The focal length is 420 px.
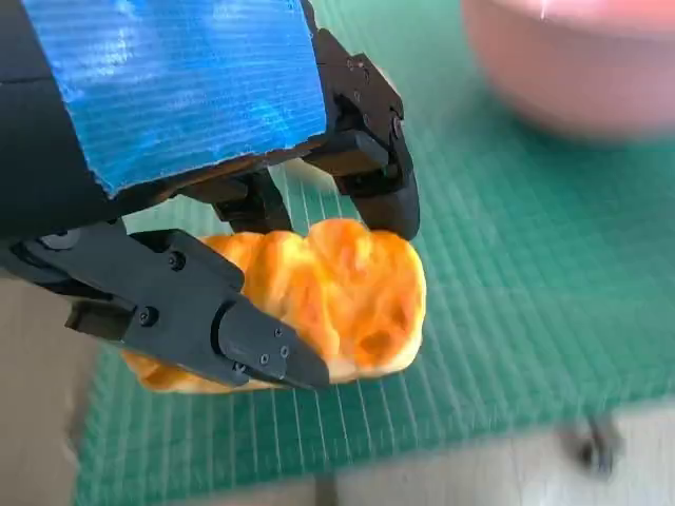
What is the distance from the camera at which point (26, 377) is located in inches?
8.01

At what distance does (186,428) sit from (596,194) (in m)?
0.246

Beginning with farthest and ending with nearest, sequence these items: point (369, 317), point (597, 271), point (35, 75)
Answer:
point (597, 271)
point (369, 317)
point (35, 75)

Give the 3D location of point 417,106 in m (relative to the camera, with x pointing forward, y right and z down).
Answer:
(0.293, 0.057, -0.105)

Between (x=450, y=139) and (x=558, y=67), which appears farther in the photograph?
(x=450, y=139)

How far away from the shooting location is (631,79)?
182 mm

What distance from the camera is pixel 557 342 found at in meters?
0.186

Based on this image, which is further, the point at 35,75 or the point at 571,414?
the point at 571,414

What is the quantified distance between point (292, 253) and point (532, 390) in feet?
0.390

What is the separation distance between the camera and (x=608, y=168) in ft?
0.798

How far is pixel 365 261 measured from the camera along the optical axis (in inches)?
5.83

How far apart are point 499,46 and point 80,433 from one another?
0.277 meters

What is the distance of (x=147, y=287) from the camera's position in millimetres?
79

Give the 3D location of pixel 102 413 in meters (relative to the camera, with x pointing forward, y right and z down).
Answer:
(0.187, -0.107, 0.072)

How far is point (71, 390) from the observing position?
197 mm

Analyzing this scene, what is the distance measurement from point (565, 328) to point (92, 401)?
0.223 meters

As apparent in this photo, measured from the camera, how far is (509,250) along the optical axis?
0.710 feet

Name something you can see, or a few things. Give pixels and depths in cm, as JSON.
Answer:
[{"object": "golden bread", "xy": [315, 306], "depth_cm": 13.8}]
